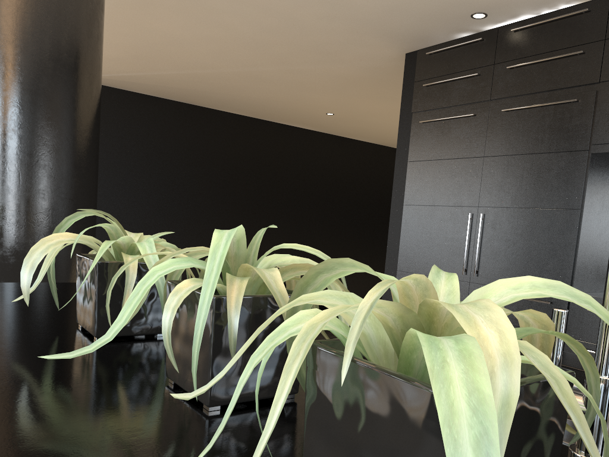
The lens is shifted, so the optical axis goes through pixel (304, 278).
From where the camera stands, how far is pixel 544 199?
10.7 feet

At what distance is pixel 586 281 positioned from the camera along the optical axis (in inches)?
126

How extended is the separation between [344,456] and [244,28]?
4.13m

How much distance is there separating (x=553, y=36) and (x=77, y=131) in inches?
111

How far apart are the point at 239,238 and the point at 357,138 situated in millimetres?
8098

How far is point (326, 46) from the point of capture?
4209mm

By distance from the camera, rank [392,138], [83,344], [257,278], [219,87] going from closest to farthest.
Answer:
[257,278], [83,344], [219,87], [392,138]

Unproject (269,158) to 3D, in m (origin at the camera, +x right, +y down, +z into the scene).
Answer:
(-0.51, -1.73, 7.58)

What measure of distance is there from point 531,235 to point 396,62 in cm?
205

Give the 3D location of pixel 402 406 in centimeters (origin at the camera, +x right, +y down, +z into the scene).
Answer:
(6, 8, 35)

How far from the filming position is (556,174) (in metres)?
3.19

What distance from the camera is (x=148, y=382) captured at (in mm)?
751

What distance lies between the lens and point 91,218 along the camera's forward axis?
9.34ft

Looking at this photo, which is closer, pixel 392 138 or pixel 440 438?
pixel 440 438

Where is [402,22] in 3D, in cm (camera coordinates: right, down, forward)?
(68, -176, 361)

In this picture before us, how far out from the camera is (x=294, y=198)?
7.92 metres

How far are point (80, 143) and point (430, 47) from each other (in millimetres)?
2698

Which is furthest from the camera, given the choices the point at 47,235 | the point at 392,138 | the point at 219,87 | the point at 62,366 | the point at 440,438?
the point at 392,138

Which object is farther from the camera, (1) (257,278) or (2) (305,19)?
(2) (305,19)

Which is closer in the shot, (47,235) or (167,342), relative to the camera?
(167,342)

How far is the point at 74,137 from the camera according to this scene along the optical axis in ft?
8.52

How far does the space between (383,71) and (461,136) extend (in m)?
1.37

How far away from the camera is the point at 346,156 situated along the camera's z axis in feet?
27.6
